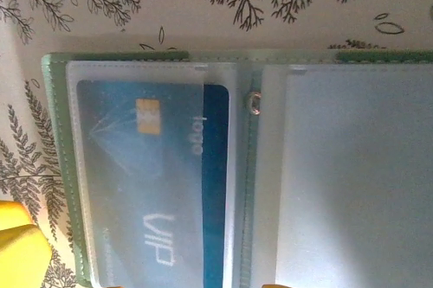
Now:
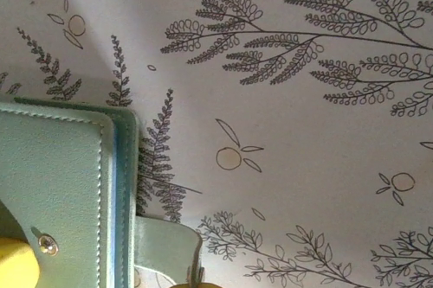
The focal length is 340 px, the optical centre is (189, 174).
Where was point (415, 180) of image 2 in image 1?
out of view
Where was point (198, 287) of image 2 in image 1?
on the gripper
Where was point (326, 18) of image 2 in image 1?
out of view
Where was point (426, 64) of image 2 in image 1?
out of view
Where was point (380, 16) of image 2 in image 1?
out of view
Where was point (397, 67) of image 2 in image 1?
out of view
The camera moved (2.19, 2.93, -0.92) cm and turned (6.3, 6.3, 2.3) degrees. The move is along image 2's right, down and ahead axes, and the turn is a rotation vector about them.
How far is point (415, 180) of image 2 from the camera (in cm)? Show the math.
Match in image 1: out of view, so can't triangulate
Depth by eye ~ 9.6 cm
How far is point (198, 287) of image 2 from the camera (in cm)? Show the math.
Match in image 1: it moves with the camera, so can't triangulate
Depth by eye ~ 8.6 cm
